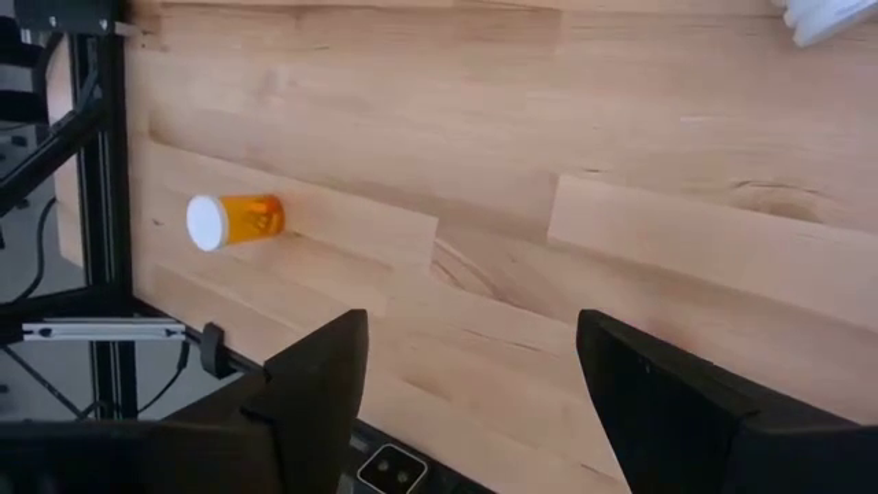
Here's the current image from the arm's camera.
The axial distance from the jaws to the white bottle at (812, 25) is 10cm.
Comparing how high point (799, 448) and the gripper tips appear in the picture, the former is lower.
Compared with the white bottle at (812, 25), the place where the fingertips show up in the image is lower.
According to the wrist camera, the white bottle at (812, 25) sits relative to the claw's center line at 8cm up.
